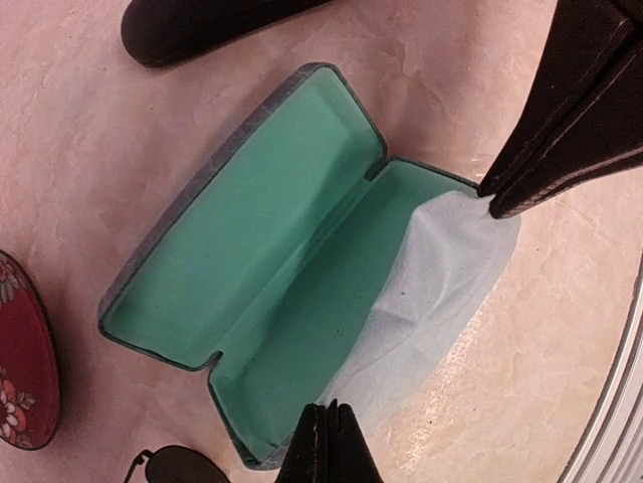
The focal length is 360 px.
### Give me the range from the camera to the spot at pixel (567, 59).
Around 6.7 centimeters.

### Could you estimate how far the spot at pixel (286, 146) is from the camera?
The depth is 15.4 centimeters.

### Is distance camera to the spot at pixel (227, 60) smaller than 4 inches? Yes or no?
No.

